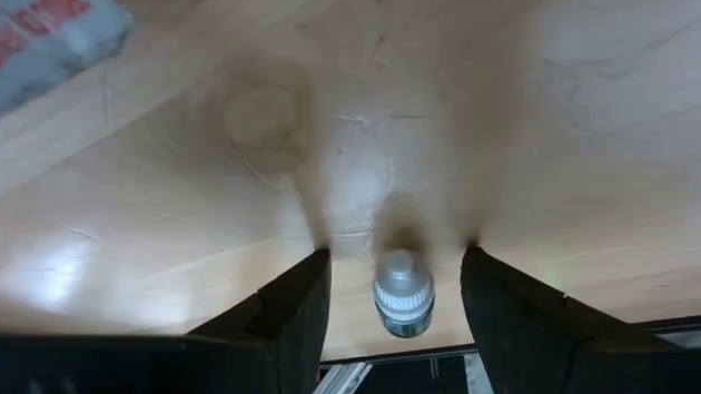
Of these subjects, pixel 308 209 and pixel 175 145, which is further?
pixel 308 209

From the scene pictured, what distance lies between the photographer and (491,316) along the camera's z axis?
0.083 metres

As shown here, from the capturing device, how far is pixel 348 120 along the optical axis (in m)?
0.061

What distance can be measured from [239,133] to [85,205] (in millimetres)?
45

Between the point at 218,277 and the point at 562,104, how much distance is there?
0.109m

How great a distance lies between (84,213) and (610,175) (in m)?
0.119

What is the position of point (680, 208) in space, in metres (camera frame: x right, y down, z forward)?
(0.086, 0.003, 0.093)

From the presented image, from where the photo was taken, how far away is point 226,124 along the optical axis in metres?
0.062

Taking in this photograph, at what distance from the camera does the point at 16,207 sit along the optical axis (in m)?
0.079

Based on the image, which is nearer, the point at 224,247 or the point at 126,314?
the point at 224,247

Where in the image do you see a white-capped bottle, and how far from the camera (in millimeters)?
(405,296), 101 millimeters

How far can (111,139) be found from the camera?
0.063 meters

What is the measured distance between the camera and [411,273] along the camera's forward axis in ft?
0.331

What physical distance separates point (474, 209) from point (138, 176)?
0.248 ft

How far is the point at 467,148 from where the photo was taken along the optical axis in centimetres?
6.9

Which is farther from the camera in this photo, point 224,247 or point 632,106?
point 224,247

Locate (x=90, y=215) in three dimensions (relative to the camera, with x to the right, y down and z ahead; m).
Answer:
(-0.061, 0.004, 0.083)

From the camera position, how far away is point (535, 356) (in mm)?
67
